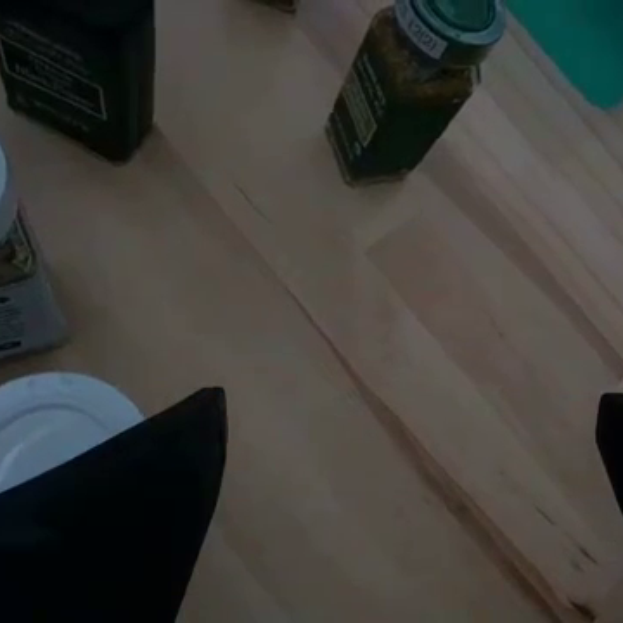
Pushed sideways the short way to the frame's border, which border does the green-lidded jar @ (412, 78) hit, left or right?
(A) right (B) left
A
To slide the green-lidded jar to the nearest side edge of the photo, which way should it move, right or left?
(A) right (B) left
A
Turning the camera which way, left or right, would succeed in moving the small black box @ (71, 45) toward the centre of the frame?
(A) left (B) right
A
